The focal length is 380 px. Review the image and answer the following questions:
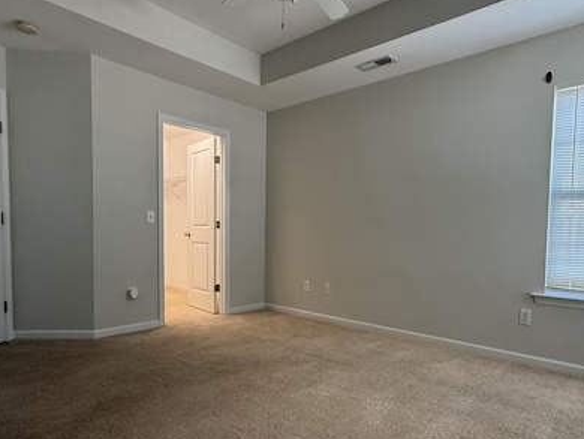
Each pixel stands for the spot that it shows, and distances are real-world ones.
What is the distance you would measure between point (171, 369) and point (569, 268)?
310 cm

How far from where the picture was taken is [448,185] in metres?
3.33

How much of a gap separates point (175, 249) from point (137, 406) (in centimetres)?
456

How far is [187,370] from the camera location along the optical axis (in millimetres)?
2797

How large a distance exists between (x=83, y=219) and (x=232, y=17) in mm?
2249

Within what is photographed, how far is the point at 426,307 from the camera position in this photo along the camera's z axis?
11.2 ft

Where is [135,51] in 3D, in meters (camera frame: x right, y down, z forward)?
(-1.32, -1.42, 3.58)

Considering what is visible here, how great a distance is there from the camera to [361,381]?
8.26 ft

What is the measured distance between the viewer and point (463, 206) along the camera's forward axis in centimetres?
322

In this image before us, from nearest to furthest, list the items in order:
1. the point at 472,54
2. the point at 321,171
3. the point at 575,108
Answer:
the point at 575,108, the point at 472,54, the point at 321,171

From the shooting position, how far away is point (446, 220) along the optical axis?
3320 mm

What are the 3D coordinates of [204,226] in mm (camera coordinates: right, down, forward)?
(-1091, 131, 5028)

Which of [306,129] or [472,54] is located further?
[306,129]

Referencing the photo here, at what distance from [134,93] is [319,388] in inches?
129

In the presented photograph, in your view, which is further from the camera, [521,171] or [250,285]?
[250,285]

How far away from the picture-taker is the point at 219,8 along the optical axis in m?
3.38

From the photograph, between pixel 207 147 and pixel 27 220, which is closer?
pixel 27 220

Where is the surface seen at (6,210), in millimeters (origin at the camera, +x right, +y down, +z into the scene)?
(-2466, -46, 3613)

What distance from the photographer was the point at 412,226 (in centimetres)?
357

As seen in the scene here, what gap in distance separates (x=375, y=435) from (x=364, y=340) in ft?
5.56

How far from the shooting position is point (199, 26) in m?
3.68

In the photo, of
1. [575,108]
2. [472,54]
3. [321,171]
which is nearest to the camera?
[575,108]

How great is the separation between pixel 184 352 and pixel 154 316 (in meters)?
1.02
